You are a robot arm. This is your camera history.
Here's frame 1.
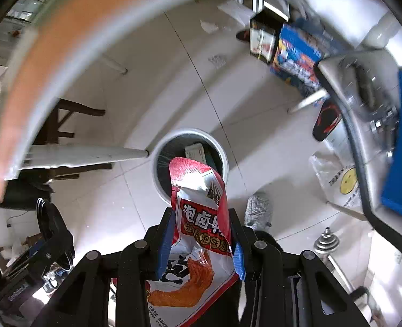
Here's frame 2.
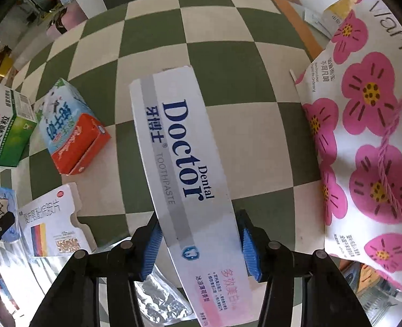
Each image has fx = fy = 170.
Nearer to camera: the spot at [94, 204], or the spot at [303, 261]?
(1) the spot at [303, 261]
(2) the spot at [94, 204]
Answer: (1) the spot at [303, 261]
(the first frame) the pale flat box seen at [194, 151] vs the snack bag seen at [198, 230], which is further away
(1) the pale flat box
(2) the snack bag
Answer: (1) the pale flat box
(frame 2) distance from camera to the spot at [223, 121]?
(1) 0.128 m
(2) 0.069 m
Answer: (1) 0.128 m
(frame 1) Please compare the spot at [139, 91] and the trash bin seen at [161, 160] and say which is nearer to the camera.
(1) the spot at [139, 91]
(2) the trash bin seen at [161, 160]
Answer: (2) the trash bin seen at [161, 160]
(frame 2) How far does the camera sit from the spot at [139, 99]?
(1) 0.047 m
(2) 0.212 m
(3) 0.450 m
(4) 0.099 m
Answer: (4) 0.099 m
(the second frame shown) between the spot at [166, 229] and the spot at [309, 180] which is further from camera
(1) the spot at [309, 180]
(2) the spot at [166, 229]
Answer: (1) the spot at [309, 180]
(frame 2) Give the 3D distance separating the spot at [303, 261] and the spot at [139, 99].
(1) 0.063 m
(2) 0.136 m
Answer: (2) 0.136 m
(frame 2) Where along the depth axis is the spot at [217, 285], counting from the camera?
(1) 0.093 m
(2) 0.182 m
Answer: (1) 0.093 m
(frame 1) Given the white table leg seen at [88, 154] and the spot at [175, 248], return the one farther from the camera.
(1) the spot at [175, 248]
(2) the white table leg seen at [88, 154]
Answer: (2) the white table leg seen at [88, 154]
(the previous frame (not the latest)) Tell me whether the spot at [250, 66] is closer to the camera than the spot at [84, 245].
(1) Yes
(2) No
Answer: (1) Yes
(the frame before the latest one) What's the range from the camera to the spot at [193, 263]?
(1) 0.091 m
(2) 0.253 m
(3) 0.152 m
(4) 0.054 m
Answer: (1) 0.091 m
